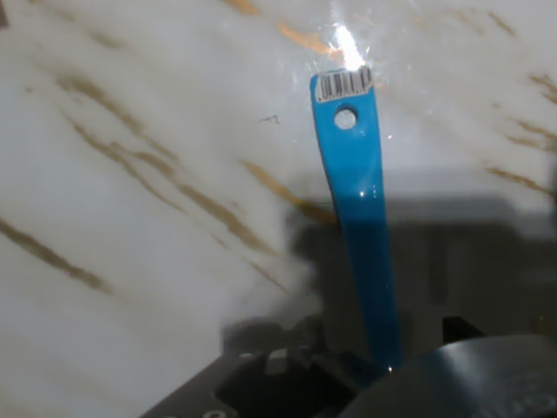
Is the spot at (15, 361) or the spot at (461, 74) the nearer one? the spot at (461, 74)
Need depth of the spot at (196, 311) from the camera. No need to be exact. 24 centimetres
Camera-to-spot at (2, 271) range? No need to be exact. 24 centimetres
